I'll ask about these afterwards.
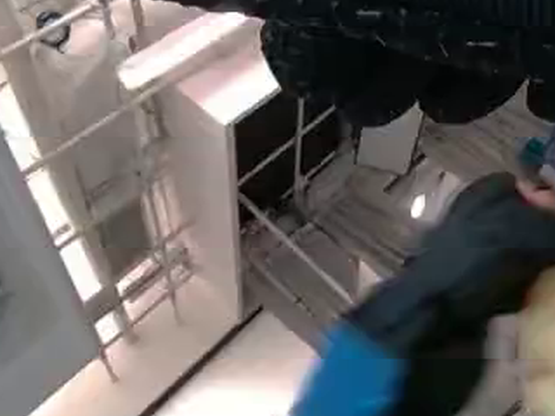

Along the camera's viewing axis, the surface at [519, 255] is 18.3cm out.
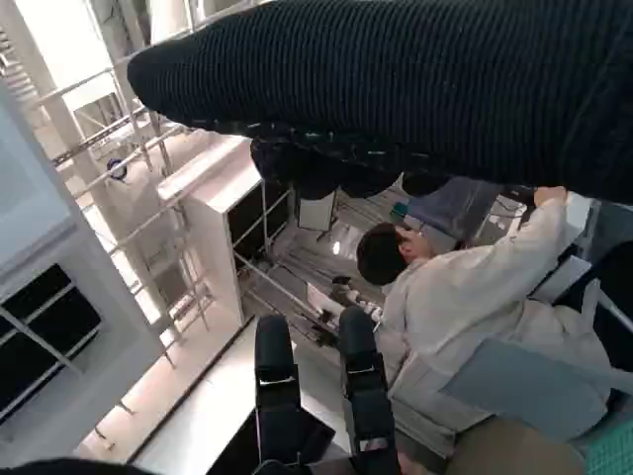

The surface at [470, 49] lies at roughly 5.6cm from the camera.
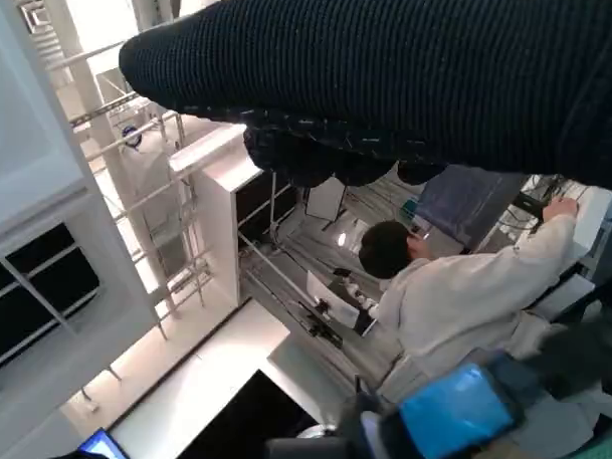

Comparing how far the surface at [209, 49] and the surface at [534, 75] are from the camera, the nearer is the surface at [534, 75].
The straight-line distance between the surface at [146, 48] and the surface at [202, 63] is 1.6cm.
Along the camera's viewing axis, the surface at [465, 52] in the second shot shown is 5.6cm out.
